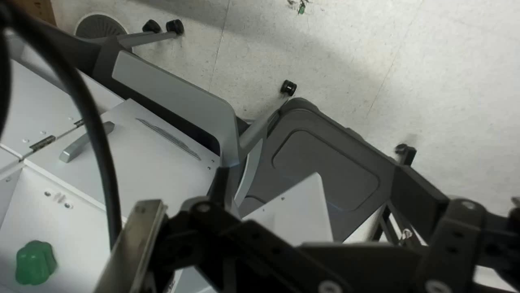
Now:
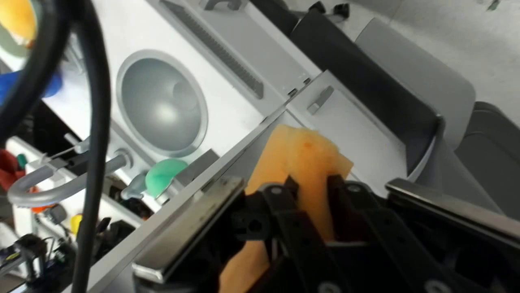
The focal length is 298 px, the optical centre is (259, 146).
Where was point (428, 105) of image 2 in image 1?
[197, 126]
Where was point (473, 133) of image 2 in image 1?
[298, 129]
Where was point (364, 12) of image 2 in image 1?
[197, 26]
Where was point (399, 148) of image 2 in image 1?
[213, 163]
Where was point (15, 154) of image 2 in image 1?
out of view
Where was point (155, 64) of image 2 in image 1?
out of view
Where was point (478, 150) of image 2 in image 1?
[307, 142]
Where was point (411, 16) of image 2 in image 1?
[238, 26]
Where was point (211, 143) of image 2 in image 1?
out of view
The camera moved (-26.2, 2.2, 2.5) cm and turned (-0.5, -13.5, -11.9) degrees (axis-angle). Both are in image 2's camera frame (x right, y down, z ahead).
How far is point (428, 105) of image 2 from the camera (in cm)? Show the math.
In image 1: (197, 126)
Lens distortion: small
Without the rotation = (197, 126) rotated by (0.5, 13.5, 11.9) degrees = (273, 119)
Disparity in x = 273 − 428 = -155 px
Pixels from centre = 273 − 259 = 14 px
Depth = (focal length × move right − pixels from centre × move ahead) ÷ disparity = (298 × (-26.2) − 14 × 2.5) ÷ (-155) = (-7807.6 − 35) ÷ (-155) = -7842.6 ÷ (-155) = 50.6 cm
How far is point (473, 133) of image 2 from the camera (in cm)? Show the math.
In image 1: (298, 129)
Lens distortion: small
Without the rotation = (298, 129) rotated by (0.5, 13.5, 11.9) degrees = (376, 142)
Disparity in x = 376 − 473 = -97 px
Pixels from centre = 376 − 259 = 117 px
Depth = (focal length × move right − pixels from centre × move ahead) ÷ disparity = (298 × (-26.2) − 117 × 2.5) ÷ (-97) = (-7807.6 − 292.5) ÷ (-97) = -8100.1 ÷ (-97) = 83.5 cm
